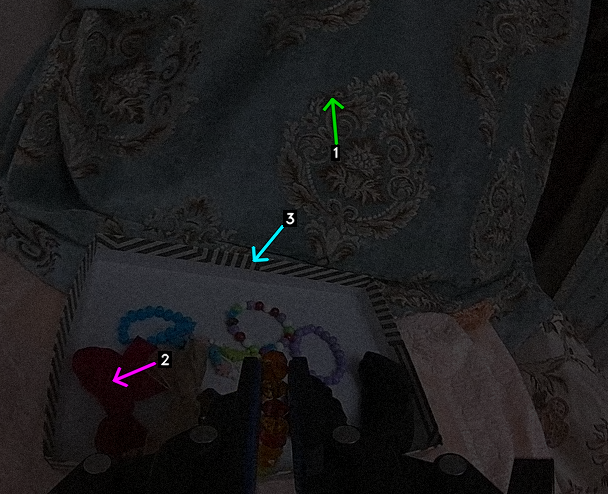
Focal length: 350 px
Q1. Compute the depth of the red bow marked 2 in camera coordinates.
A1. 20.9 centimeters

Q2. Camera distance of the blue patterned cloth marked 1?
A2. 39.9 centimeters

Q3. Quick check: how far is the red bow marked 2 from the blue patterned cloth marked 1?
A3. 38.0 centimeters

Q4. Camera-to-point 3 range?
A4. 37.3 centimeters

